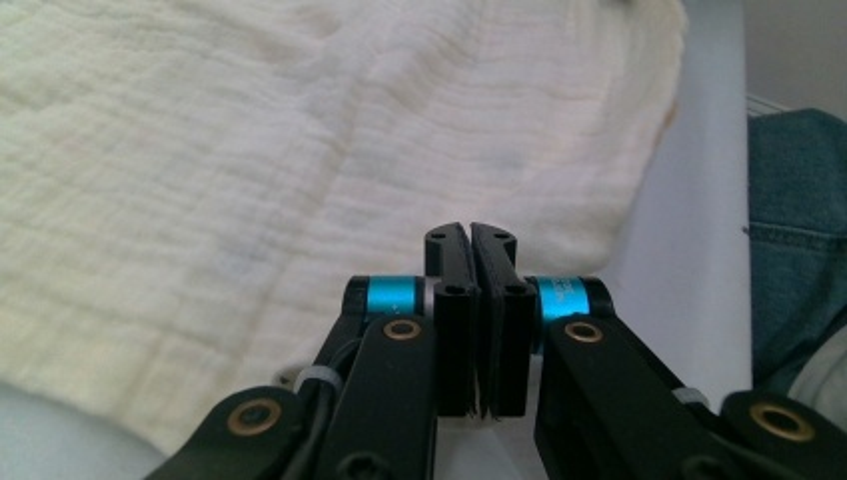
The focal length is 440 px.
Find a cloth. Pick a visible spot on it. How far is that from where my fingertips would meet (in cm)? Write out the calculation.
Where the fingertips would meet: at (460, 268), depth ≈ 11.4 cm
Cloth: at (798, 139), depth ≈ 26.6 cm
Ahead = object depth - fingertip depth = 26.6 - 11.4 = 15.2 cm
Right of the fingertips ≈ 22.2 cm
Down from the fingertips ≈ -7.0 cm
Straight-line distance = √(ahead² + right² + down²) = √(15.2² + 22.2² + (-7.0)²) = 27.8 cm
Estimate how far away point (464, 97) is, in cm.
18.0
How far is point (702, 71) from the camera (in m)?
0.20
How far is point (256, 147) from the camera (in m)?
0.16
